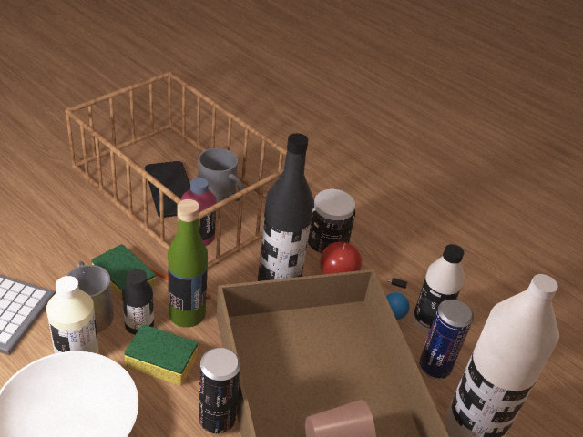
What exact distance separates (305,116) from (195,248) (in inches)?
26.95

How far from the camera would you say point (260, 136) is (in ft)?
4.309

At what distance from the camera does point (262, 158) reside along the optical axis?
52.82 inches

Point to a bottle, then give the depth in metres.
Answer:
(138,301), 1.058 metres

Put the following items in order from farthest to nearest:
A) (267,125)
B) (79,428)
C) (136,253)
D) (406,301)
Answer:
1. (267,125)
2. (136,253)
3. (406,301)
4. (79,428)

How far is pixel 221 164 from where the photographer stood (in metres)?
1.387

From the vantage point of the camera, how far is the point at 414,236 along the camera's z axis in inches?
53.33

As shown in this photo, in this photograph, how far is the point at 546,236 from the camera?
139.6 cm

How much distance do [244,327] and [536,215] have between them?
67.9cm

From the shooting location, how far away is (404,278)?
1266 mm

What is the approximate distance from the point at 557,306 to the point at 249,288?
558 millimetres

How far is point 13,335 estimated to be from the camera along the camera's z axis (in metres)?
1.066

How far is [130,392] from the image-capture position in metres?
0.976

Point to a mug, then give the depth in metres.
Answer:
(222, 178), 1.324 metres

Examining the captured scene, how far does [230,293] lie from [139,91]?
0.714 metres

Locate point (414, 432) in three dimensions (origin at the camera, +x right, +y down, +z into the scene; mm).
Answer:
(180, 312, 1024)

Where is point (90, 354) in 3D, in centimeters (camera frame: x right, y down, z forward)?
(-28.7, 19.4, 100.5)

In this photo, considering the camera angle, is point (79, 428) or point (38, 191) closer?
point (79, 428)

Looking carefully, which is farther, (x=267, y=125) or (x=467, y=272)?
(x=267, y=125)
